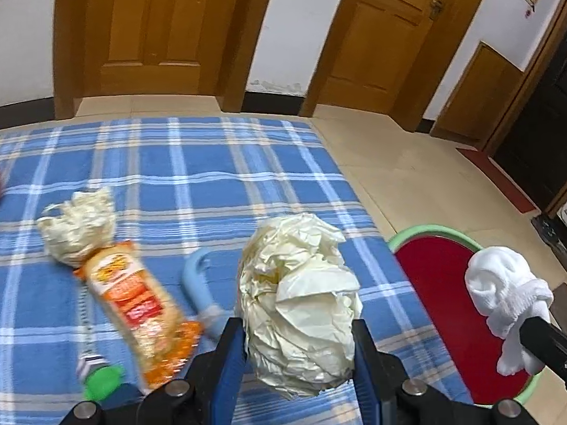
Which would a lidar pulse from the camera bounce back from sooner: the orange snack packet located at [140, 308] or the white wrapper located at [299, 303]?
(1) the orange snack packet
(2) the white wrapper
(2) the white wrapper

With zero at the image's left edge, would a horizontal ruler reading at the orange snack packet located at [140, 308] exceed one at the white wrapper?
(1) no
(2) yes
(1) no

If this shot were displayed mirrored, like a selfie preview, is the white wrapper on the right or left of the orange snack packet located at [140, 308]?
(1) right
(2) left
(2) left

